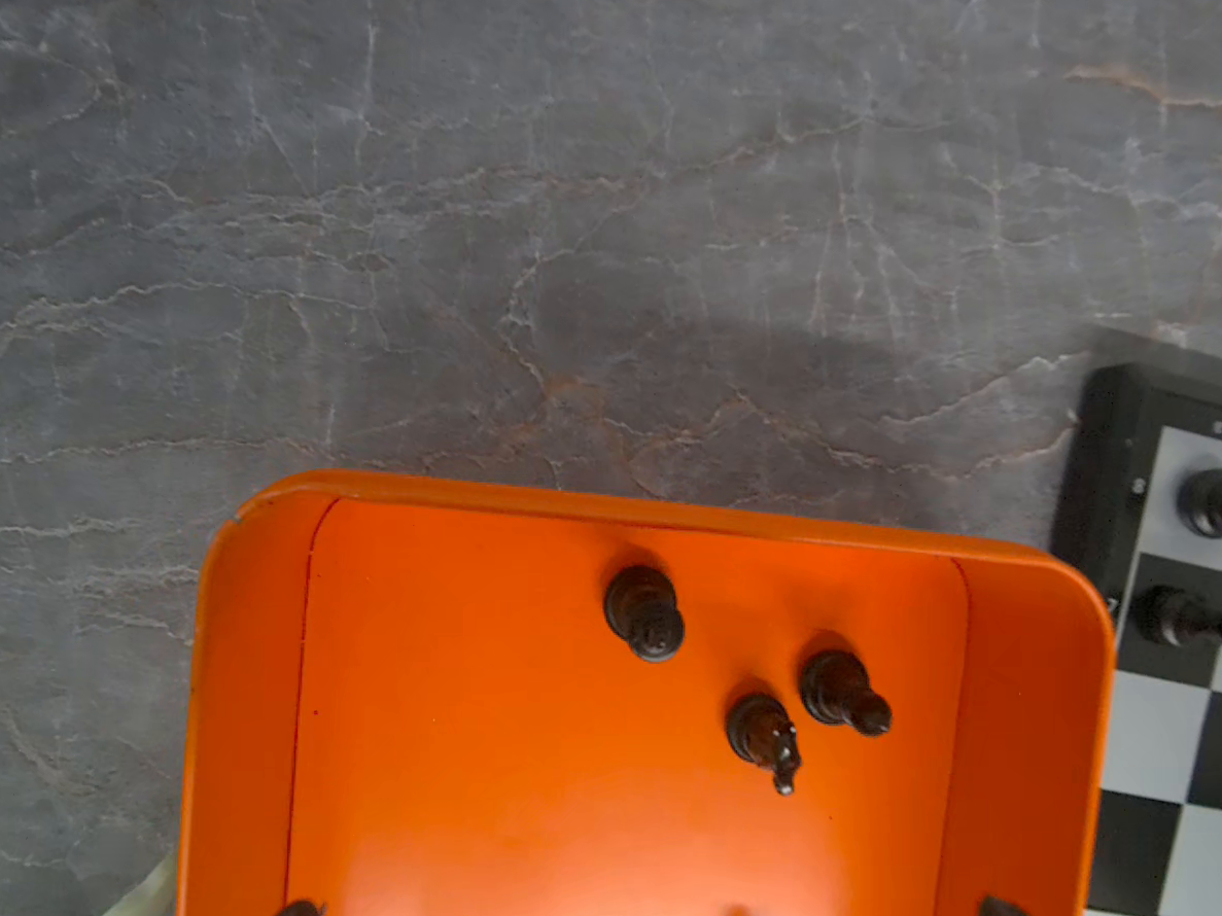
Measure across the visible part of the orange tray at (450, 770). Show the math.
Real size ≈ 18.3 cm
Edge pixels: (184, 791), (1084, 881)
Size in pixels = √((1084 - 184)² + (881 - 791)²) = 904 px
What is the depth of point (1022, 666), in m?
0.17
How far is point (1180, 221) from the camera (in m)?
0.20
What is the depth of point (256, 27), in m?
0.17
